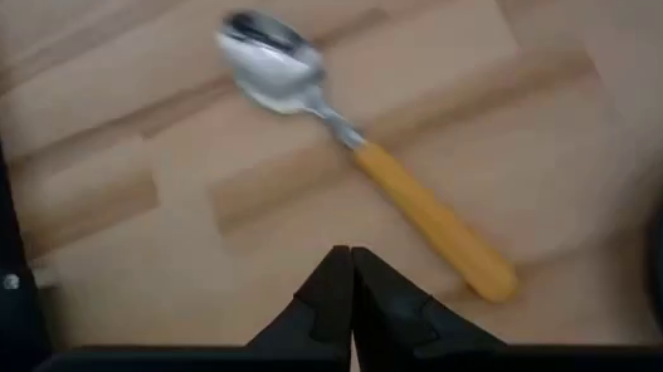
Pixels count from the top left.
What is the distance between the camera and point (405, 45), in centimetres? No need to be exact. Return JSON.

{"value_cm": 21}

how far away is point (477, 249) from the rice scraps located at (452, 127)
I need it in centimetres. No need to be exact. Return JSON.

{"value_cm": null}

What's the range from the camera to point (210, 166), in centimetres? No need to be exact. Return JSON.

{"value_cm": 22}

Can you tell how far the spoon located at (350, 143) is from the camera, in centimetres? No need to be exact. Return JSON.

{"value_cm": 21}

